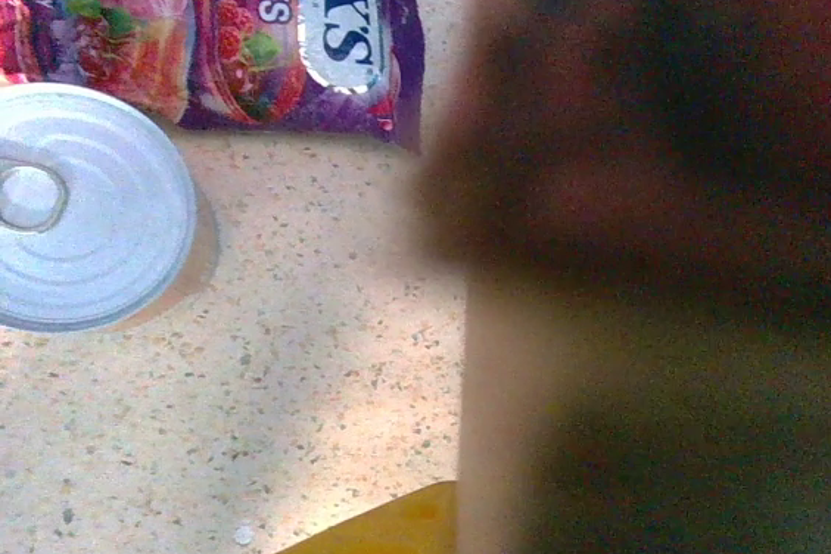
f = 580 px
Suppose the photo is turned upside down. Does the candy packet at (211, 41) end up nearer the bottom than the small can at (106, 220)?
Yes
In pixel coordinates where y counts downward from the top row, which of the candy packet at (211, 41) or the small can at (106, 220) has the smaller y value?
The candy packet
